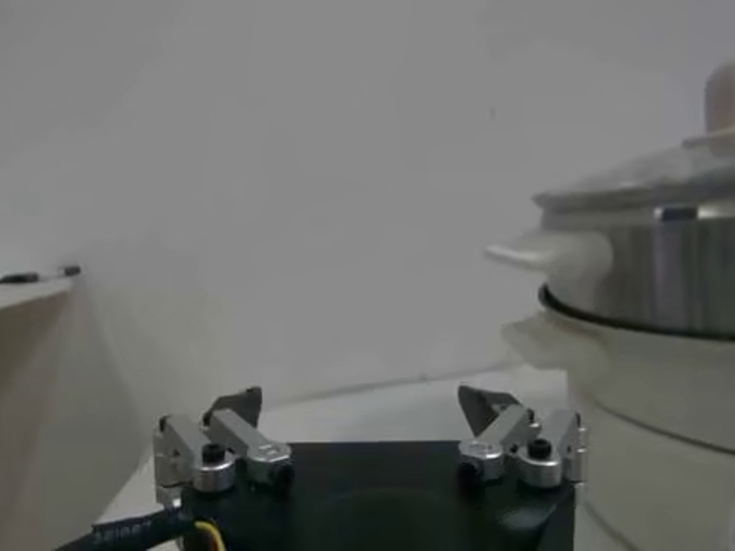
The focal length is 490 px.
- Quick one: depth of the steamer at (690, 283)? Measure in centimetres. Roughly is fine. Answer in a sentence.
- The steamer at (690, 283) appears at a camera distance of 24 cm.
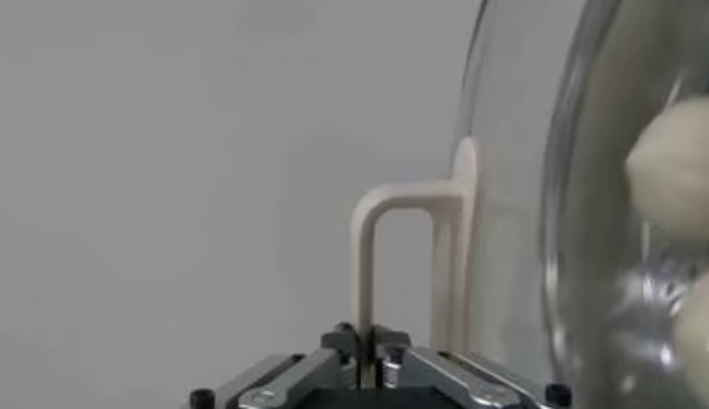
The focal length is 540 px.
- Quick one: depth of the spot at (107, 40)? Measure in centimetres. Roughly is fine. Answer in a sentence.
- The spot at (107, 40) appears at a camera distance of 52 cm.
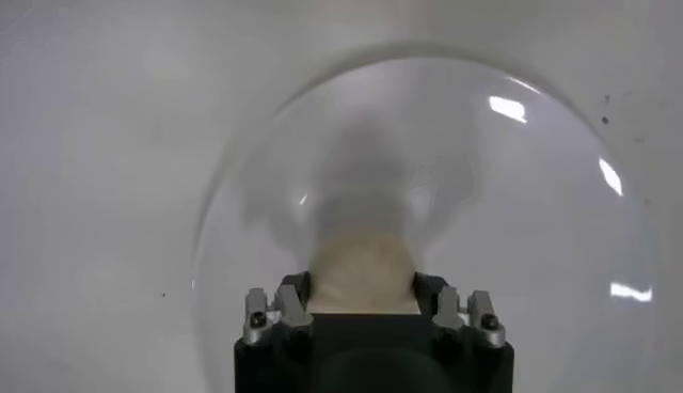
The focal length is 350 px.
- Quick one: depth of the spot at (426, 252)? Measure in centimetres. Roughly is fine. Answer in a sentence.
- The spot at (426, 252) appears at a camera distance of 25 cm.
